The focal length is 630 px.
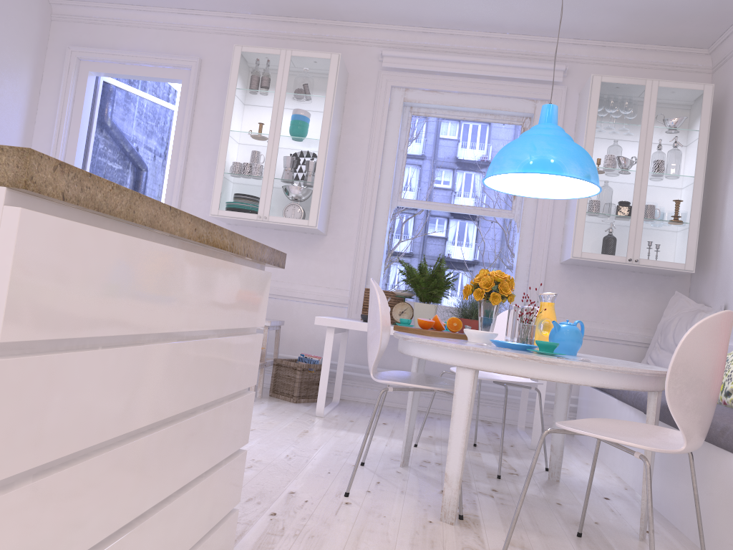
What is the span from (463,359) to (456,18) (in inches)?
131

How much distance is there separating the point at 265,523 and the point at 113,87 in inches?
190

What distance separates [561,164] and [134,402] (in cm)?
233

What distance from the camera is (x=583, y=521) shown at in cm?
227

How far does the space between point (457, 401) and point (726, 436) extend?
3.03 ft

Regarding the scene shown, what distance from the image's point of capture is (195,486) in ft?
4.35

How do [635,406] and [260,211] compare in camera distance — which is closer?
[635,406]

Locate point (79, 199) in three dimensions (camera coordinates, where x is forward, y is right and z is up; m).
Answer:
(0.79, -0.36, 0.09)

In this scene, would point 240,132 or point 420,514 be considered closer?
point 420,514

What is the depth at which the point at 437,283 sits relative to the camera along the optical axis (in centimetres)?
428

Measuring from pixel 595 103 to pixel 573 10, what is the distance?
65 centimetres

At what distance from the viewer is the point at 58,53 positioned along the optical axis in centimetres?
536

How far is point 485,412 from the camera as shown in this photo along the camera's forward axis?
187 inches

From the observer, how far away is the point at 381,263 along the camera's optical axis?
196 inches

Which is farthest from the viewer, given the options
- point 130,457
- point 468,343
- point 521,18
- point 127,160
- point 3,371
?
point 127,160

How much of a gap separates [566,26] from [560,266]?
1.76 metres

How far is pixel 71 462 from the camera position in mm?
864

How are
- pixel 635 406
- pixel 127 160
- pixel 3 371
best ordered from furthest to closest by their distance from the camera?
1. pixel 127 160
2. pixel 635 406
3. pixel 3 371

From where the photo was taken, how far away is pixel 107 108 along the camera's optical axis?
18.5 feet

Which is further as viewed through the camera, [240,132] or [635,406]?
[240,132]

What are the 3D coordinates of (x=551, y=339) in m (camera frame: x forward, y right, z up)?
(2.69, 0.78, -0.27)

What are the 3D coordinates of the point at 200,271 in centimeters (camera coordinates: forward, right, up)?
(121, -32, 1)

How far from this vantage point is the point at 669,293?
15.3 ft
